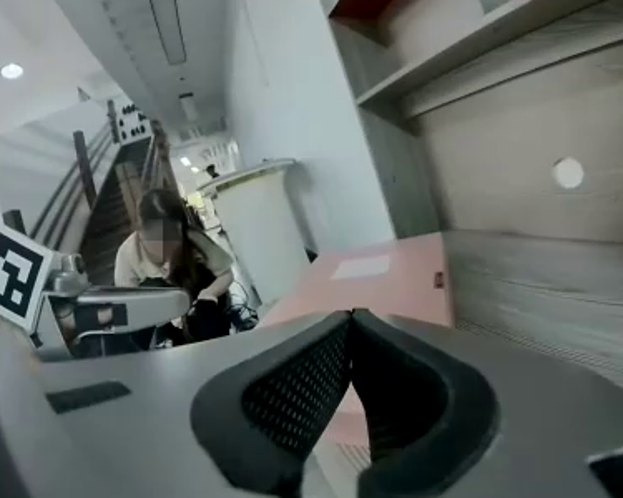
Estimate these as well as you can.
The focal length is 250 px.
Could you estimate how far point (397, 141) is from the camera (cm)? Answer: 48.5 cm
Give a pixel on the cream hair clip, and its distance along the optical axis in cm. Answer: I can't find the cream hair clip in this picture.
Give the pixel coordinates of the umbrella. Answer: No umbrella in view, so I can't say.
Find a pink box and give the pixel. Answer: (374, 268)
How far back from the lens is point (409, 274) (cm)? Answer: 32.0 cm
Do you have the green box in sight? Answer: no
